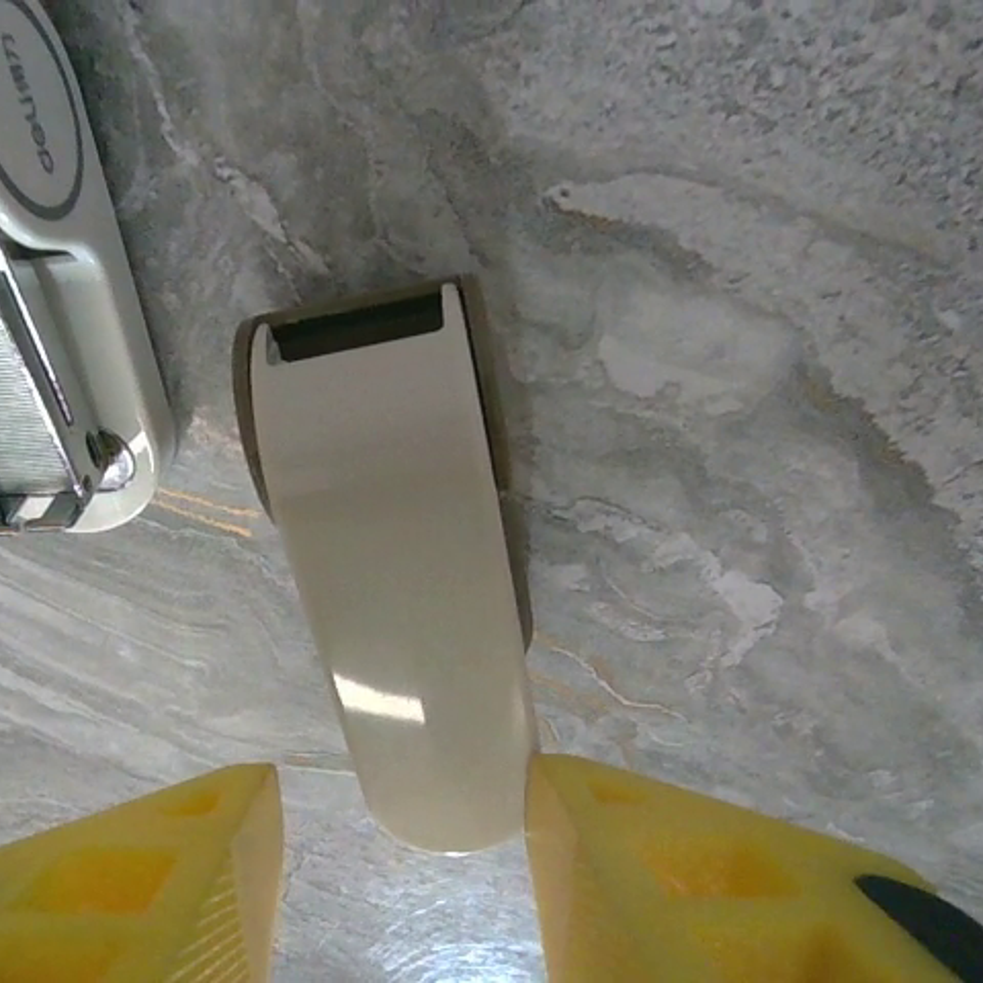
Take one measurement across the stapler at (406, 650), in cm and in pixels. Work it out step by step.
Physical size ≈ 6.6 cm
Edge pixels: (351, 304), (439, 849)
Apparent size = √((439 − 351)² + (849 − 304)²) = 552 px
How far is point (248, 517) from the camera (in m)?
0.118
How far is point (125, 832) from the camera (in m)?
0.073
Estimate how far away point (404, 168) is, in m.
0.091
